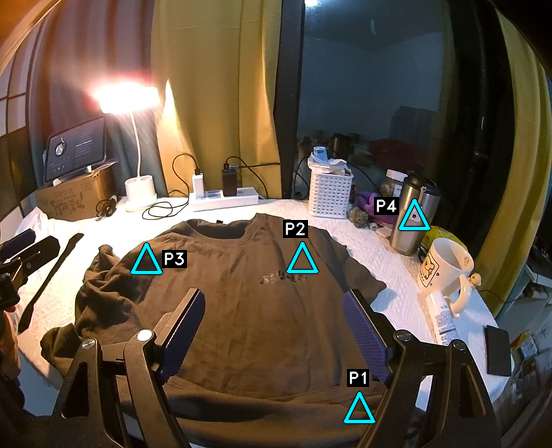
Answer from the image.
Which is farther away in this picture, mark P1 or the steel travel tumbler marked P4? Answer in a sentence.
Between mark P1 and the steel travel tumbler marked P4, the greater distance from the camera belongs to the steel travel tumbler marked P4.
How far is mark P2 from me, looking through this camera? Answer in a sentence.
In camera coordinates, mark P2 has a depth of 14.7 inches.
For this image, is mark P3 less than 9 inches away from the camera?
No
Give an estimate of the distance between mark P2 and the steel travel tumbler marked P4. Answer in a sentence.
A string stretched from mark P2 to the steel travel tumbler marked P4 would measure 9.0 inches.
